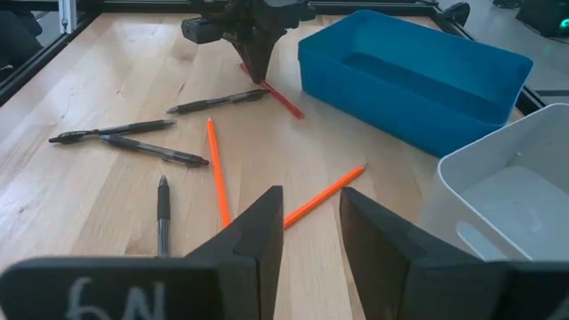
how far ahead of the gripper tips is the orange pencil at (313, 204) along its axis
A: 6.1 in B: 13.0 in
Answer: A
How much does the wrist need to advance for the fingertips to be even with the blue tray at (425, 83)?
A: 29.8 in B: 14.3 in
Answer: B
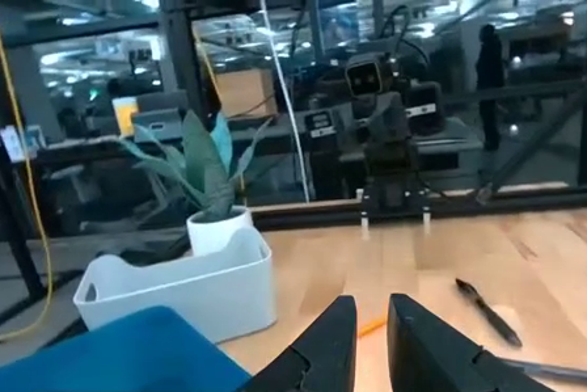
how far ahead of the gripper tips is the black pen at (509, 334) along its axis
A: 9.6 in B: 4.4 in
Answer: A
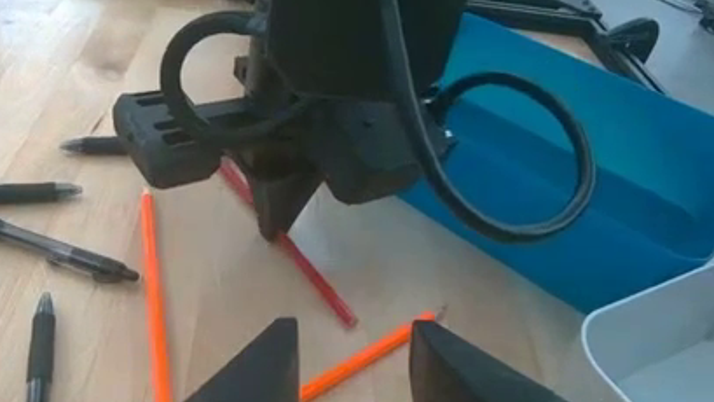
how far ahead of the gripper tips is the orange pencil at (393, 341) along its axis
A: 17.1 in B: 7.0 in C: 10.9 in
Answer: B
